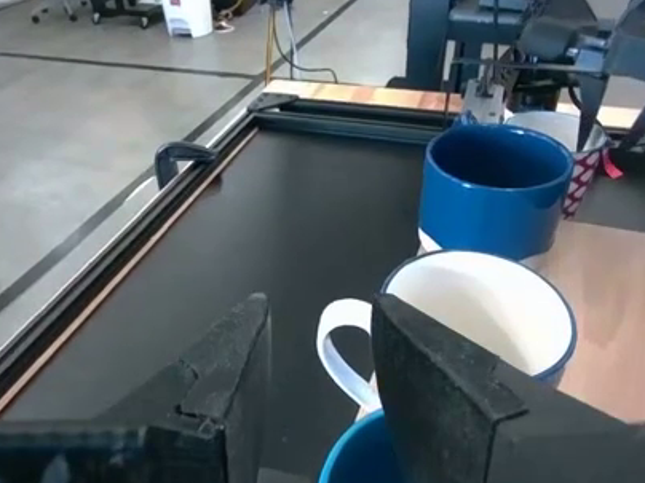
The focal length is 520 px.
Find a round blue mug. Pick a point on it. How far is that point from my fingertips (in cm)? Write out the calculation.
Where the fingertips would meet: pixel (322, 315), depth ≈ 11.0 cm
Round blue mug: pixel (498, 164), depth ≈ 43.0 cm
Ahead = object depth − fingertip depth = 43.0 − 11.0 = 32.0 cm
Right of the fingertips ≈ 17.7 cm
Down from the fingertips ≈ -6.9 cm
Total distance = √(ahead² + right² + down²) = √(32.0² + 17.7² + (-6.9)²) = 37.2 cm
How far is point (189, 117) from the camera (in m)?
2.912
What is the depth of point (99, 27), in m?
4.531
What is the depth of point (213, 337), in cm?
8.2
